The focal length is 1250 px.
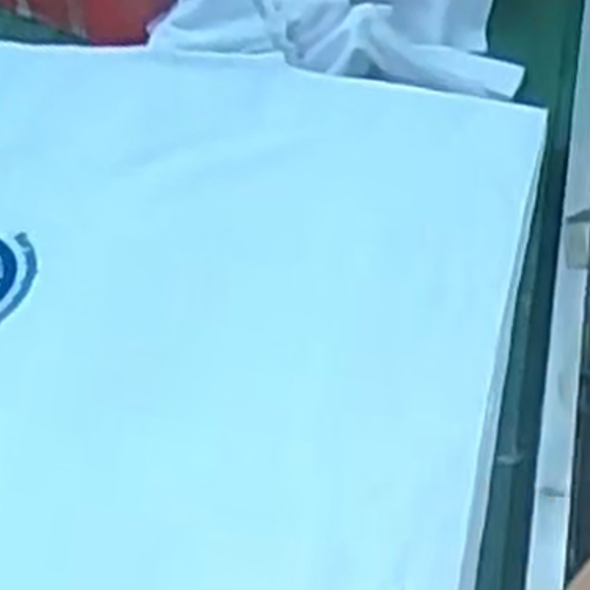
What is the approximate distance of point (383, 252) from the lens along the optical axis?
0.70 metres

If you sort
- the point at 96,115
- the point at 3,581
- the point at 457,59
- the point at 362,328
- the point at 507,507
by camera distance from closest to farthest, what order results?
the point at 3,581, the point at 507,507, the point at 362,328, the point at 96,115, the point at 457,59

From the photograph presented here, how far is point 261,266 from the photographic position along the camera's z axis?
69.7 cm

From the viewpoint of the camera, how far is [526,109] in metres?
0.77

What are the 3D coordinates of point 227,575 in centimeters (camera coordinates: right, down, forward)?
(-2.9, 12.3, 55.9)

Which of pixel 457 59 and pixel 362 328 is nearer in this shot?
pixel 362 328

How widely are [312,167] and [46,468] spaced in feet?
0.79

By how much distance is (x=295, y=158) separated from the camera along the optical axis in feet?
2.44

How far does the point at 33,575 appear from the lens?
55.6 cm

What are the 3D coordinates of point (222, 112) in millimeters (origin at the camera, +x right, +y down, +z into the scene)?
(-42, -109, 759)

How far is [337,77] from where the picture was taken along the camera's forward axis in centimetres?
78.2

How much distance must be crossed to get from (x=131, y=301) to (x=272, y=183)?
114 mm

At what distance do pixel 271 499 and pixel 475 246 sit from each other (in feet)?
0.65

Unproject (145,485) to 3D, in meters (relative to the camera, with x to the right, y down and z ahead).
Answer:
(-0.068, 0.088, 0.594)

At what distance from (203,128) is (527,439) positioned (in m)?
0.27

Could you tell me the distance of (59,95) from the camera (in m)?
0.75

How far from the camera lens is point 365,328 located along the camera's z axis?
671mm

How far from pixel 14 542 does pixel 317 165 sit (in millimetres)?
284

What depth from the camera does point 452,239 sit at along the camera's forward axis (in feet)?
2.31

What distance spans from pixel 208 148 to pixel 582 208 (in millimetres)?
221

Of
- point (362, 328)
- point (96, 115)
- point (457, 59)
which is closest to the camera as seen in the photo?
point (362, 328)

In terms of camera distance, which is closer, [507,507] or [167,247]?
[507,507]

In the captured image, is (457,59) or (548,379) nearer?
(548,379)
